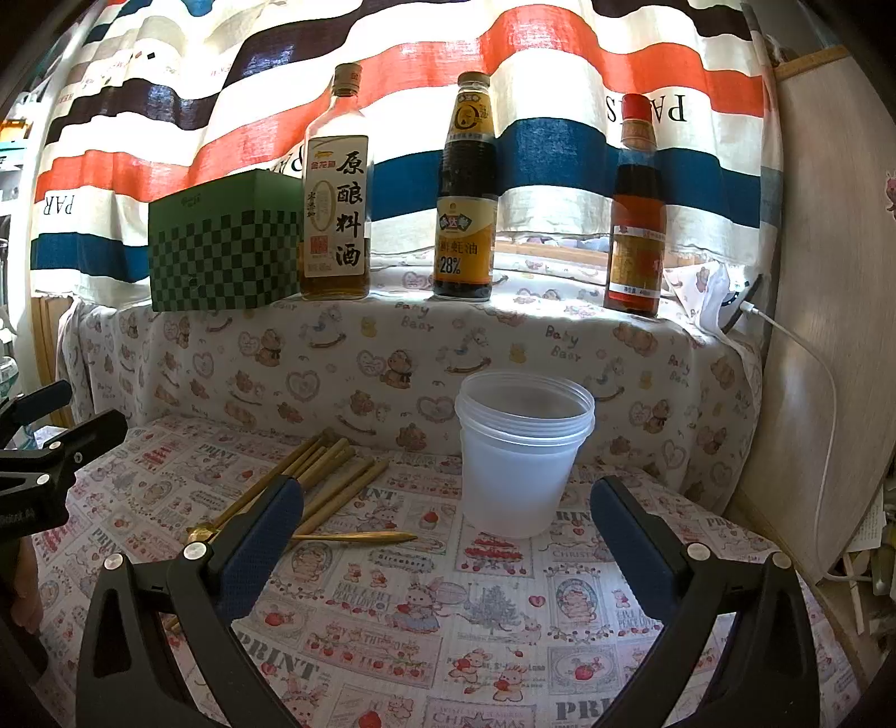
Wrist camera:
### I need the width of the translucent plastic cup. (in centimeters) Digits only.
7.5

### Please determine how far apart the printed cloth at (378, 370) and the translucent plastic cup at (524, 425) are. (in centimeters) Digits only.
16.1

